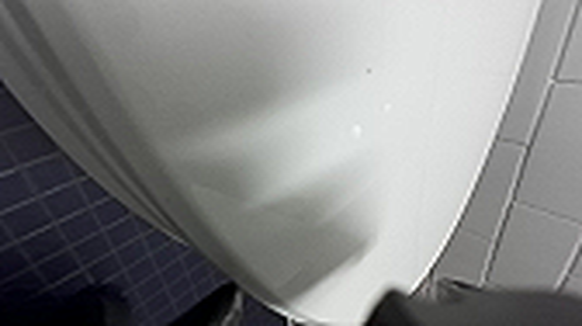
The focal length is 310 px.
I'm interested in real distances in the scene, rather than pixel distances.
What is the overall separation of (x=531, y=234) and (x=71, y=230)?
27.49 inches

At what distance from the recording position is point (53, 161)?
0.47 metres

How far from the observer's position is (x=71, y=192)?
1.654ft

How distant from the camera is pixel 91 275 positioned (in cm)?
56.3

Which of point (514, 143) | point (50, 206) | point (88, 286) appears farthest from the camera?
point (88, 286)

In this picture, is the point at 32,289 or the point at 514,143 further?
the point at 32,289

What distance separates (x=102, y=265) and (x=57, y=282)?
70 mm

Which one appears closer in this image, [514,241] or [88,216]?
[514,241]

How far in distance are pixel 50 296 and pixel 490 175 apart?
71.5 centimetres

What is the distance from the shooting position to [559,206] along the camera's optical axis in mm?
374

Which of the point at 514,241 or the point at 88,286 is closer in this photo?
the point at 514,241

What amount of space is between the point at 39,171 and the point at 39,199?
0.04 m

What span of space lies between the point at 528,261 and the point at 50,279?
0.74 m

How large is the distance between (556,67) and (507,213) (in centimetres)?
18.9

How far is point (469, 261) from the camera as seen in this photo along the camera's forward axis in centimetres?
48.9

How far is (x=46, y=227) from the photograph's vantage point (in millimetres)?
493

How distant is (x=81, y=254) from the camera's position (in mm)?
542

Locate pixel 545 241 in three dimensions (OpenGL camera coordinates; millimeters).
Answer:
(340, -92, -400)

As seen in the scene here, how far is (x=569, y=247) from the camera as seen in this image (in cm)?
38.5

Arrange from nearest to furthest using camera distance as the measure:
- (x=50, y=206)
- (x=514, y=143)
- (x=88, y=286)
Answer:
(x=514, y=143) → (x=50, y=206) → (x=88, y=286)

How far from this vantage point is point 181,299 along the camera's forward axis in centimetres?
73.7

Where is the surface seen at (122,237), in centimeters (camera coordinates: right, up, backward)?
(-30.9, -12.7, -58.8)

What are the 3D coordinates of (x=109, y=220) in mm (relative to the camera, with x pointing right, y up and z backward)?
(-320, -90, -562)
